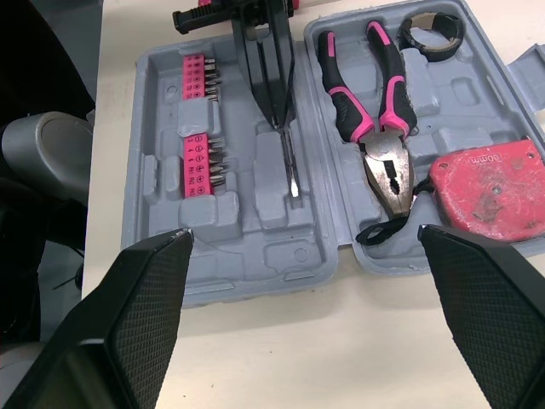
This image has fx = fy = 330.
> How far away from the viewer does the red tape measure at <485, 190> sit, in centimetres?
17.7 centimetres
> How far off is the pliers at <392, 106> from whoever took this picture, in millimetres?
208 millimetres
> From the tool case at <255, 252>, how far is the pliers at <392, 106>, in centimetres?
12.3 centimetres
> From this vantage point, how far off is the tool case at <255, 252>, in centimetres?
19.2 centimetres
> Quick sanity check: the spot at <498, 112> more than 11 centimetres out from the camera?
Yes
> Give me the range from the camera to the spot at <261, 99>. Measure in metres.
0.210 metres
